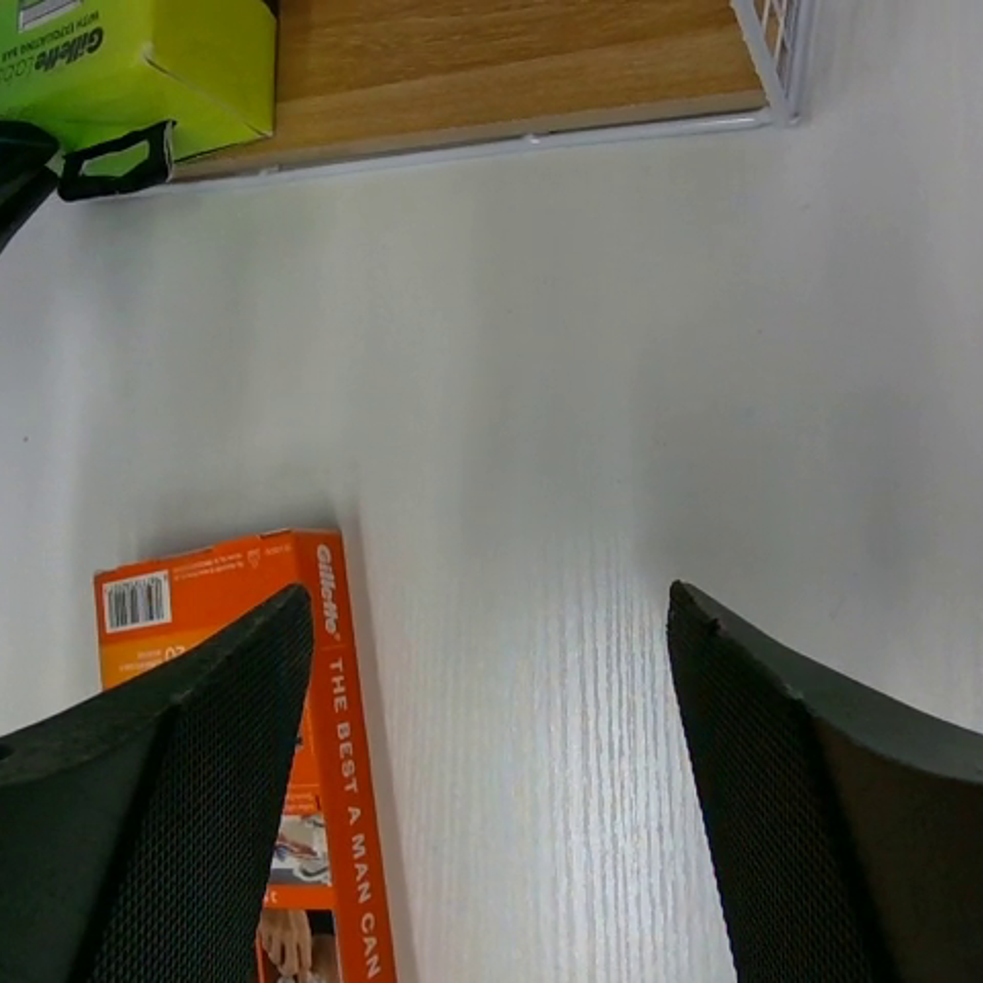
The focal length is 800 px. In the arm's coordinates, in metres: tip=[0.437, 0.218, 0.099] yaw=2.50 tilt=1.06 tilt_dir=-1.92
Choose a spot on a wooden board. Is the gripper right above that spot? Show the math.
Wooden board: pixel (379, 76)
Going straight down, the gripper lands at: (629, 600)
Gap right in the picture ~ -0.075 m
Gap up in the picture ~ 0.172 m
Picture right, in the arm's axes = (cos(yaw), sin(yaw)) = (cos(2.50), sin(2.50)) = (-0.801, 0.598)
Picture up, in the arm's axes = (-sin(yaw), cos(yaw)) = (-0.598, -0.801)
Move = gap right * picture right + gap up * picture up = -0.075 * (-0.801, 0.598) + 0.172 * (-0.598, -0.801) = (-0.043, -0.183) m
Goal = tip + move = (0.437, 0.218) + (-0.043, -0.183) = (0.394, 0.035) m
Length of the move = sqrt((-0.043)**2 + (-0.183)**2) = 0.188 m
Lined up (within 0.02 m)? 0.188 >= 0.02, so no
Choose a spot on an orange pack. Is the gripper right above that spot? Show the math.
Orange pack: pixel (160, 605)
Going straight down, the gripper lands at: (629, 600)
Gap right in the picture ~ -0.160 m
Gap up in the picture ~ -0.001 m
Picture right, in the arm's axes = (cos(yaw), sin(yaw)) = (cos(2.50), sin(2.50)) = (-0.801, 0.598)
Picture up, in the arm's axes = (-sin(yaw), cos(yaw)) = (-0.598, -0.801)
Move = gap right * picture right + gap up * picture up = -0.160 * (-0.801, 0.598) + (-0.001) * (-0.598, -0.801) = (0.129, -0.095) m
Goal = tip + move = (0.437, 0.218) + (0.129, -0.095) = (0.566, 0.123) m
Length of the move = sqrt(0.129**2 + (-0.095)**2) = 0.160 m
Lined up (within 0.02 m)? 0.160 >= 0.02, so no
